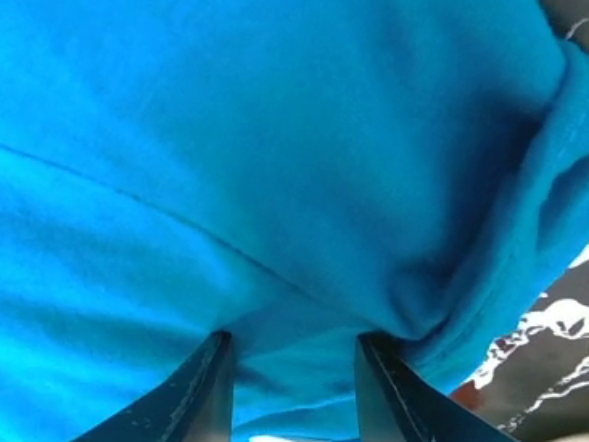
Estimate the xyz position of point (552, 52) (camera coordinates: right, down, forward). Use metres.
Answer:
(0.043, -0.028, 0.106)

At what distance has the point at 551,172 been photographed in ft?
0.389

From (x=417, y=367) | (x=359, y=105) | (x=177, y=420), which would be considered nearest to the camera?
(x=177, y=420)

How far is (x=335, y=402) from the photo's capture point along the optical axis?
6.55 inches

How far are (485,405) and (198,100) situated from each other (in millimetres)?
142

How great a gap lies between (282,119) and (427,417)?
0.176ft

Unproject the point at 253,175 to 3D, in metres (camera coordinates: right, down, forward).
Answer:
(-0.007, -0.008, 0.115)

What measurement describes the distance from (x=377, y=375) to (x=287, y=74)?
53 mm

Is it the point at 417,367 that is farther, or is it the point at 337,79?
the point at 417,367

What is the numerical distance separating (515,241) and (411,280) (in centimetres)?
2.3

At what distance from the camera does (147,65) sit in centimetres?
9.9

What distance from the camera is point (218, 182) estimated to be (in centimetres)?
11.5

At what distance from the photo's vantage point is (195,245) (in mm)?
124

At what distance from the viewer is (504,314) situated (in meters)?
0.144

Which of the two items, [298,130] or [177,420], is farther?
[298,130]

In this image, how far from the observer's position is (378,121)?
111mm

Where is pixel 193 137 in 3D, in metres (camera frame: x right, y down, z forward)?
(-0.017, -0.014, 0.109)

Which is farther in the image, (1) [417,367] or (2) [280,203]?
(1) [417,367]

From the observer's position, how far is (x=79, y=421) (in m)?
0.161

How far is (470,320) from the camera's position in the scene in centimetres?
13.9

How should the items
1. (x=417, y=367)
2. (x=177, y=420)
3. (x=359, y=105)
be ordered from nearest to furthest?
1. (x=177, y=420)
2. (x=359, y=105)
3. (x=417, y=367)

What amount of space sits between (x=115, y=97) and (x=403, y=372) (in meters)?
0.067

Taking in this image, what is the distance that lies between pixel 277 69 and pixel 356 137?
1.9cm
